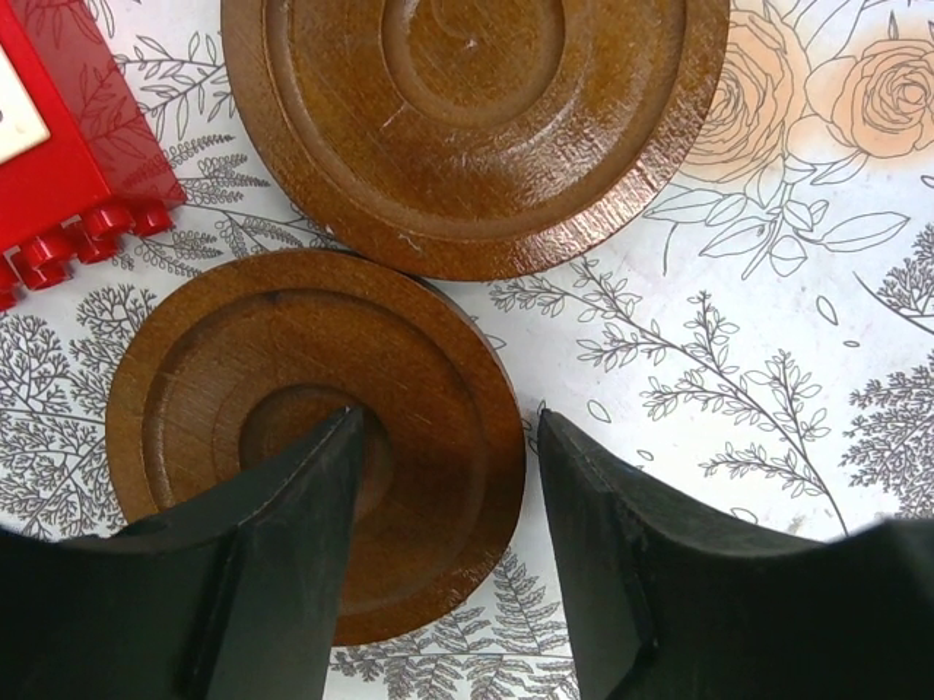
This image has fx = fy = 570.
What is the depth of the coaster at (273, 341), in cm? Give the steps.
Physical span ≈ 10.7 cm
Edges: (144, 324), (509, 541)
Span in pixels = √((509 - 144)² + (541 - 324)²) = 425 px
Depth = focal length · physical span / span in pixels = 570 · 10.7 / 425 = 14.4 cm
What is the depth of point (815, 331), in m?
0.145
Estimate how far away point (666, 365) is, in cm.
14.8
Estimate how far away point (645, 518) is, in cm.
7.9
